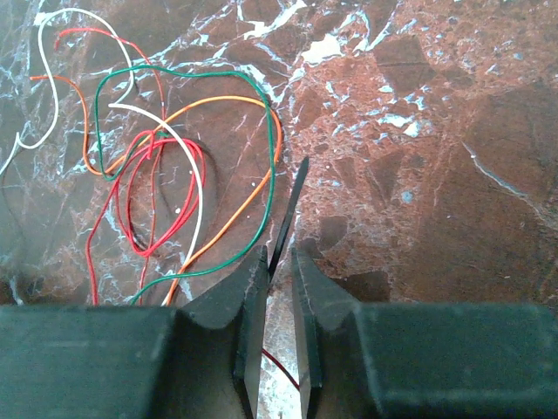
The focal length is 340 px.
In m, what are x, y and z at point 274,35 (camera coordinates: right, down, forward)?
(-0.004, -0.104, 0.200)

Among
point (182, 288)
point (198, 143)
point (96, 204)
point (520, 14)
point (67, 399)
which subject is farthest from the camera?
point (96, 204)

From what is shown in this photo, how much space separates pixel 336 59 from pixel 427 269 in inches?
4.42

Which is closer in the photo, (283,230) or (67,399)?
(67,399)

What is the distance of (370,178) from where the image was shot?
0.495ft

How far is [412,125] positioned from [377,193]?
0.033 meters

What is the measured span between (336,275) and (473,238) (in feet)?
0.182

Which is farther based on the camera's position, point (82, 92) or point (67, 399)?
point (82, 92)

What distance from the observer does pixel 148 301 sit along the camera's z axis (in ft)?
0.658

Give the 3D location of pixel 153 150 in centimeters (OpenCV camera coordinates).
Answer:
(-8.6, -4.1, 23.0)

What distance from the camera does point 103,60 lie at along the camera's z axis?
11.51 inches

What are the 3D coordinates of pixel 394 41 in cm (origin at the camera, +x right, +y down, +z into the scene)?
(5.3, -8.1, 16.0)

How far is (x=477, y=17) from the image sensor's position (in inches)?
5.66

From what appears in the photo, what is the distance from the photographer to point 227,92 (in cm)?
20.8

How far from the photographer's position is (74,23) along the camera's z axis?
33.8 centimetres

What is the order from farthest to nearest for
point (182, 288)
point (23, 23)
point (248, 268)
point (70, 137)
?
point (23, 23) → point (70, 137) → point (182, 288) → point (248, 268)

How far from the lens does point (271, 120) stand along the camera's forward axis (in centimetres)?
18.6

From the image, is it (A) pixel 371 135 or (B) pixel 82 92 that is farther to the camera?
(B) pixel 82 92

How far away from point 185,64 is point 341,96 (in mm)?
125

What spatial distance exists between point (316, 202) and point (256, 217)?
0.033 m

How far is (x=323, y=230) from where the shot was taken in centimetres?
15.6

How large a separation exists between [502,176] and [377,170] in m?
0.047

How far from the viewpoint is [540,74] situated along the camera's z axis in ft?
0.418
